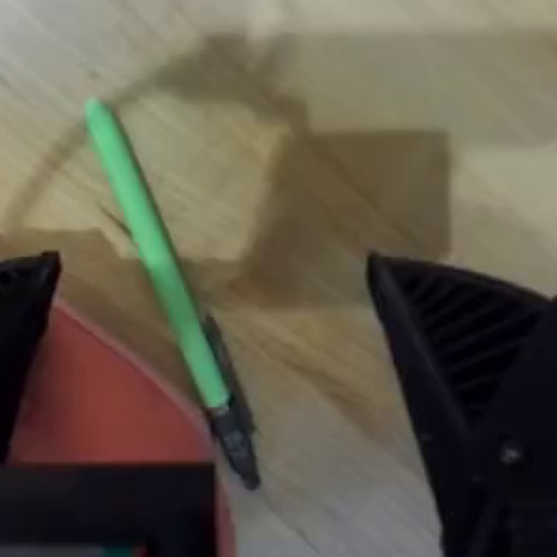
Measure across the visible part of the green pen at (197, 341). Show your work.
Real size ≈ 14.7 cm
Edges: (96, 100), (257, 484)
Size in the image = √((257 − 96)² + (484 − 100)²) = 416 px
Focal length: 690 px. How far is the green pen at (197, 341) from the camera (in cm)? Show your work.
Distance from the camera = focal length × real size ÷ size in the image = 690 × 14.7 ÷ 416 = 24.4 cm
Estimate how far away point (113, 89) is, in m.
0.233
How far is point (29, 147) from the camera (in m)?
0.238
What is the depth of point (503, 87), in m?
0.225
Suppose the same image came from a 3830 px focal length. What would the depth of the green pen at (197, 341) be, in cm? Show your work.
Distance from the camera = focal length × real size ÷ size in the image = 3830 × 14.7 ÷ 416 = 135.3 cm
